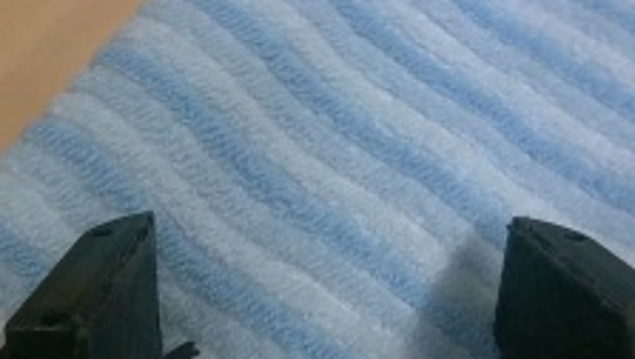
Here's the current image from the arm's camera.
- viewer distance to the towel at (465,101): 13.7 centimeters
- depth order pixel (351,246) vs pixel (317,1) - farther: pixel (317,1)
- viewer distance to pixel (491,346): 10.3 centimeters
